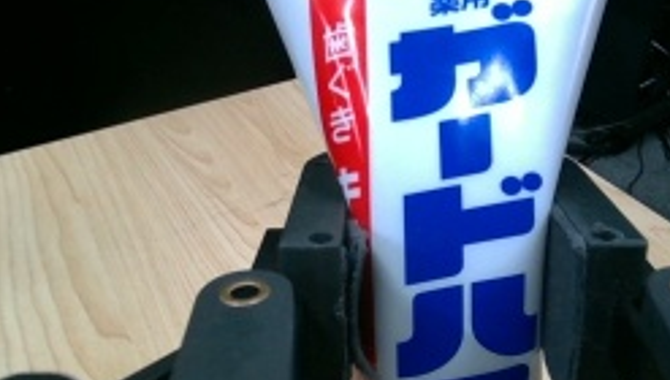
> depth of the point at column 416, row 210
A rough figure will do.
Estimated at 3 inches.
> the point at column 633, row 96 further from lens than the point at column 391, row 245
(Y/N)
Y
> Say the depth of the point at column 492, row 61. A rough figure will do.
Roughly 3 inches.
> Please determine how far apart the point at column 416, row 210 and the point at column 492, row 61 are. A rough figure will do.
Straight line: 1 inch.
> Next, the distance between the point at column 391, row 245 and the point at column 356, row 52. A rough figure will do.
Looks like 1 inch.
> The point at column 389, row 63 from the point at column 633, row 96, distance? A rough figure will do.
Roughly 67 inches.
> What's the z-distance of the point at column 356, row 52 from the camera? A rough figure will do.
That's 3 inches.
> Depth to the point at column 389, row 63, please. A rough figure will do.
Depth: 3 inches.
